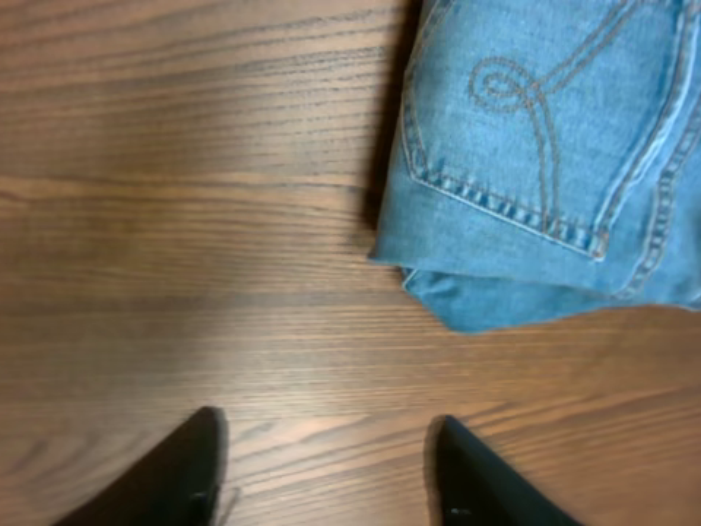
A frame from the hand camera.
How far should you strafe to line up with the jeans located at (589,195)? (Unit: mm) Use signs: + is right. +135
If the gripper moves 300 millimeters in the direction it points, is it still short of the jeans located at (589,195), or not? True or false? False.
